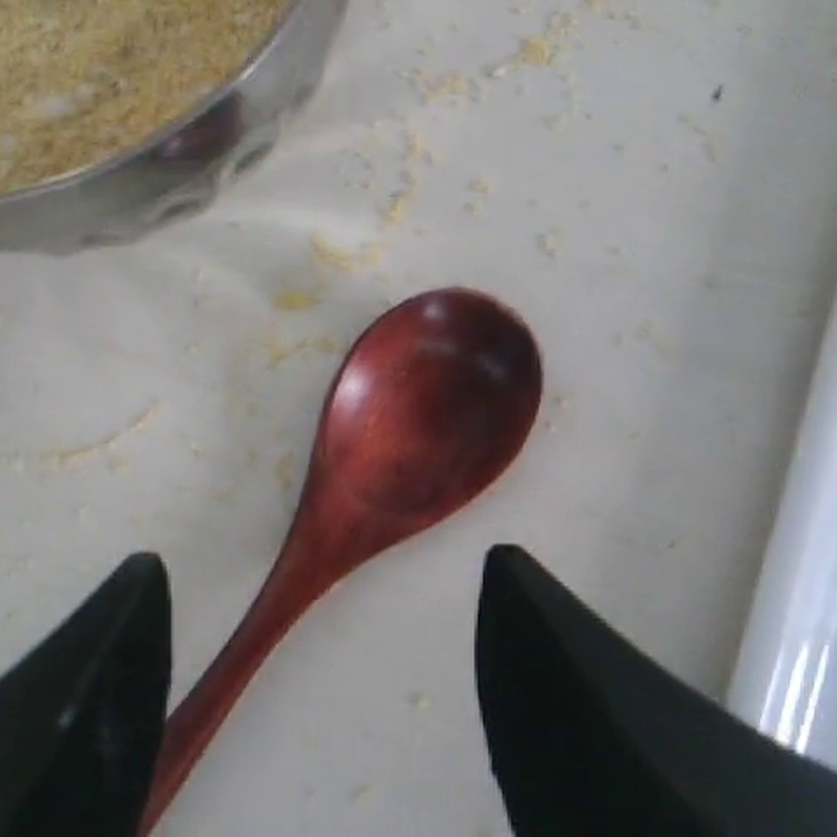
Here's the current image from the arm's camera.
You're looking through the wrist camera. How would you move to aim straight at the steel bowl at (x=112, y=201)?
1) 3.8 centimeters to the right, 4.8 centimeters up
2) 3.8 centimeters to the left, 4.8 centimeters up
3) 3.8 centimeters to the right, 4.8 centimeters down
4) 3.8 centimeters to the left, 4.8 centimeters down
2) 3.8 centimeters to the left, 4.8 centimeters up
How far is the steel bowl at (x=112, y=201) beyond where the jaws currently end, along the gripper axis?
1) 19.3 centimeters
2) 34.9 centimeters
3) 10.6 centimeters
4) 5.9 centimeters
4) 5.9 centimeters
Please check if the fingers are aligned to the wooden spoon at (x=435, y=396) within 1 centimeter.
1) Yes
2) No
2) No
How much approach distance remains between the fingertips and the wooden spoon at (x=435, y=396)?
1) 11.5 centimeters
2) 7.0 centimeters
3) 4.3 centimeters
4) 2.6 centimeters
2) 7.0 centimeters
